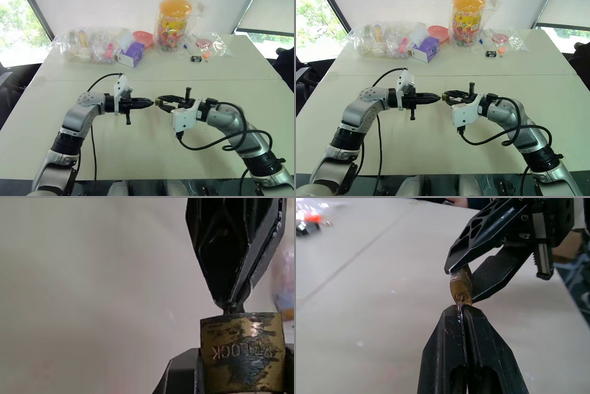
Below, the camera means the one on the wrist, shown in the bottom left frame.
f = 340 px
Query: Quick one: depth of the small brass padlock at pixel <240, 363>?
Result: About 91 mm.
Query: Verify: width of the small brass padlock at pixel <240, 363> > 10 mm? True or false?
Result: True.
